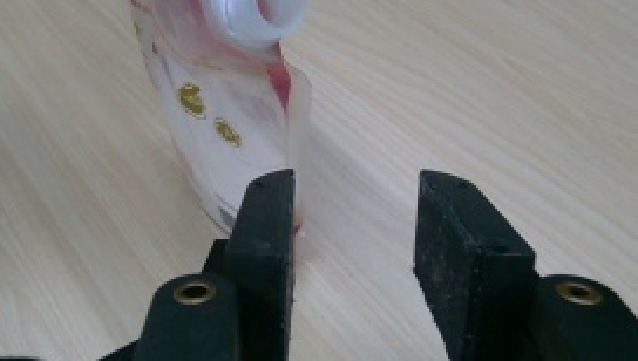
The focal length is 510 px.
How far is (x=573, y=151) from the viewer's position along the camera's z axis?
34.2 cm

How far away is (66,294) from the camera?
0.966 ft

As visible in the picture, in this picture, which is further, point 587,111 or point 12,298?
point 587,111

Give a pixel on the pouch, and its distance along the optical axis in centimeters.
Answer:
(205, 111), 20.9 centimeters

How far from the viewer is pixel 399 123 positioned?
1.168 feet

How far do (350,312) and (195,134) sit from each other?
0.439ft

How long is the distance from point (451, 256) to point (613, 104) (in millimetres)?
343

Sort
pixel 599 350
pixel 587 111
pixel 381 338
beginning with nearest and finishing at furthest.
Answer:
pixel 599 350 → pixel 381 338 → pixel 587 111

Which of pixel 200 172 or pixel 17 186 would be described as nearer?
pixel 200 172

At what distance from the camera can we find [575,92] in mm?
369

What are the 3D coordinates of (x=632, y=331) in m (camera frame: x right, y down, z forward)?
(0.038, 0.019, 0.063)

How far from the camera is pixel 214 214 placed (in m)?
0.273

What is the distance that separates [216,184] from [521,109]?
0.760 ft

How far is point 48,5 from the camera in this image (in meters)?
0.429

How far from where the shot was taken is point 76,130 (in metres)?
0.358

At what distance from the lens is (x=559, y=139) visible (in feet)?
1.139

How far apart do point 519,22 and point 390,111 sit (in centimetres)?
14.2

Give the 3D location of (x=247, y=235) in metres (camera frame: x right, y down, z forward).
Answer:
(-0.011, 0.008, 0.079)
